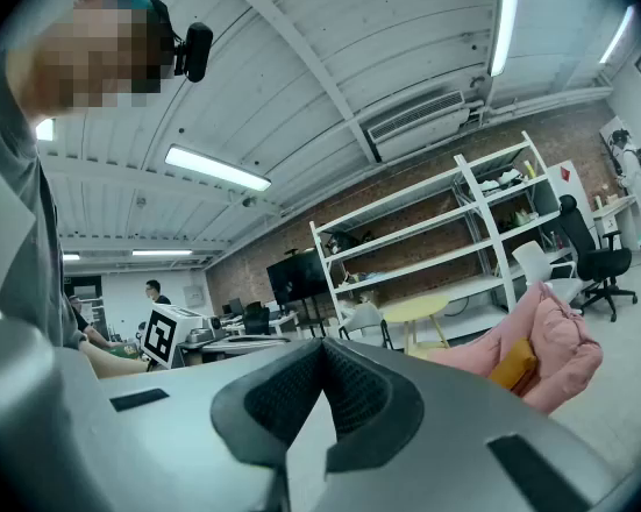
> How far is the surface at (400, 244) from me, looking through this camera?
Estimated at 2.40 metres.
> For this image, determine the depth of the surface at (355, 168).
Estimated at 2.75 metres.
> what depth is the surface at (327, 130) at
Estimated at 1.88 metres.
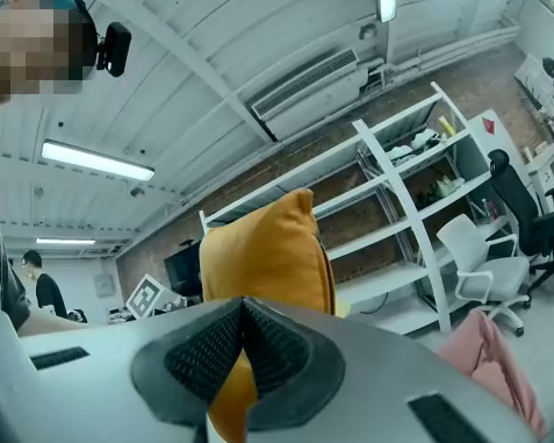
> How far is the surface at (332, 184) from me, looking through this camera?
Estimated at 2.15 metres.
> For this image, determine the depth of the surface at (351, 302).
Estimated at 1.41 metres.
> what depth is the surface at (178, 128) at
Estimated at 1.68 metres.
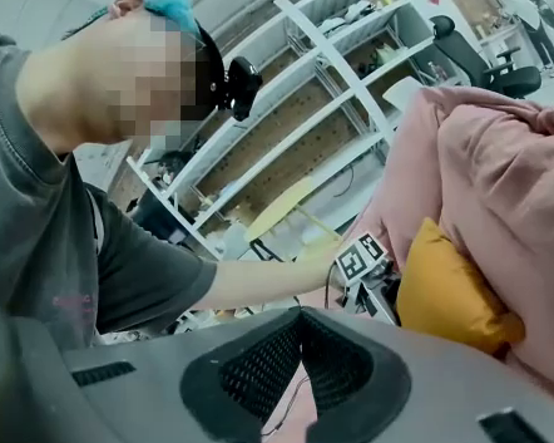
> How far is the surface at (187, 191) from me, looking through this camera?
Estimated at 2.32 metres.
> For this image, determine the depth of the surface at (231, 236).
Estimated at 1.71 metres.
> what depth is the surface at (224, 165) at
Estimated at 2.20 metres.
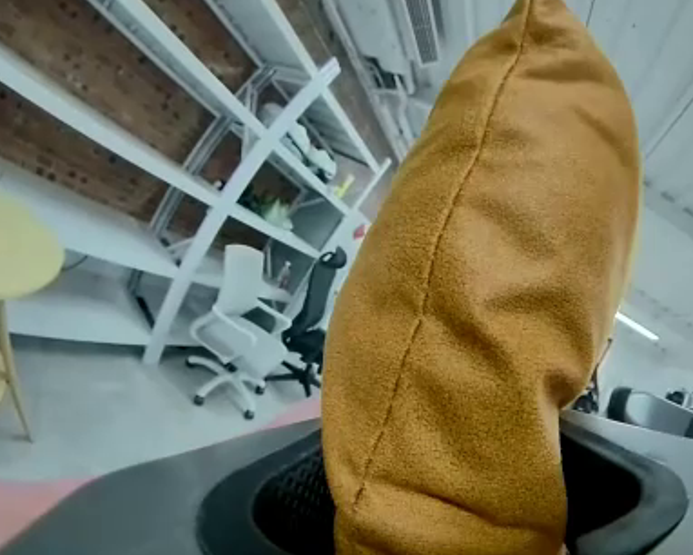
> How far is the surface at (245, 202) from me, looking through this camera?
Estimated at 1.82 metres.
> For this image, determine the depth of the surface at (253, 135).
Estimated at 1.48 metres.
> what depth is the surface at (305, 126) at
Estimated at 2.21 metres.
